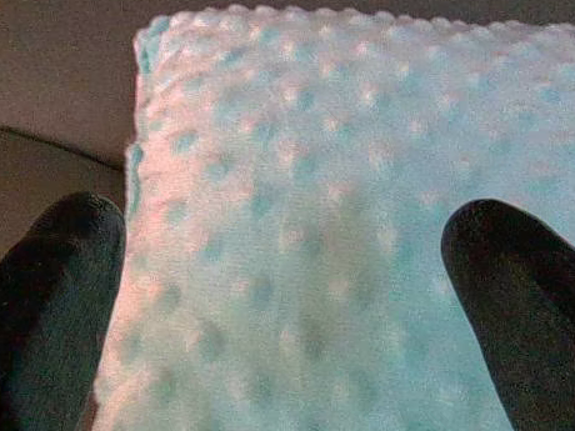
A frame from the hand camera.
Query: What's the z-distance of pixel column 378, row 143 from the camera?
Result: about 165 millimetres
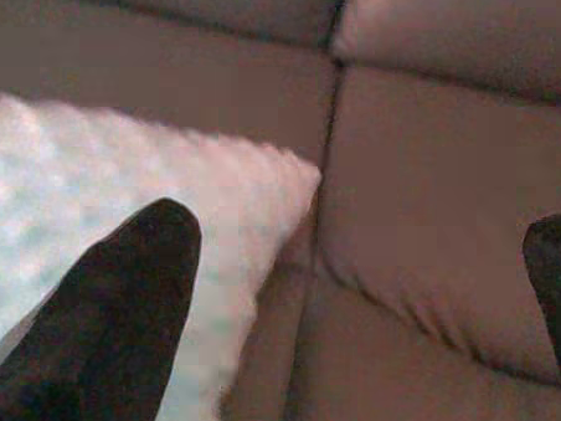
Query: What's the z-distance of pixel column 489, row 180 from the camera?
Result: about 389 millimetres
